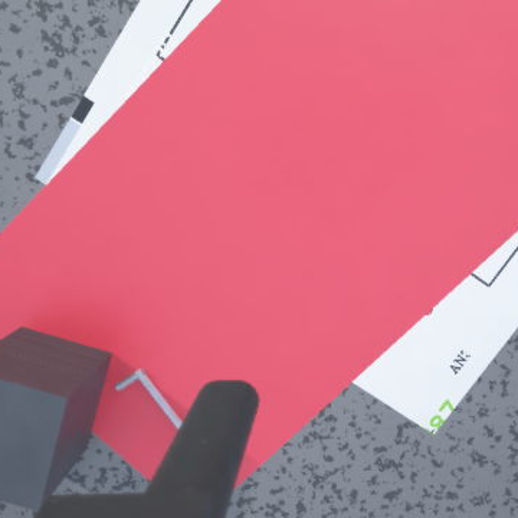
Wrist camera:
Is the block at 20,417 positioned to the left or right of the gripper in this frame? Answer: left
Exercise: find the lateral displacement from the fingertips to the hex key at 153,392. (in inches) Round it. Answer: left: 5in
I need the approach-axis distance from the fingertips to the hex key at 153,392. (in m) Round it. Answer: ~0.24m
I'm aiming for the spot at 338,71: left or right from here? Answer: left
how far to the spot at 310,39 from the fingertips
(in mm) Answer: ~271mm
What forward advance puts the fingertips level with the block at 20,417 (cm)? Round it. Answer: ~17cm
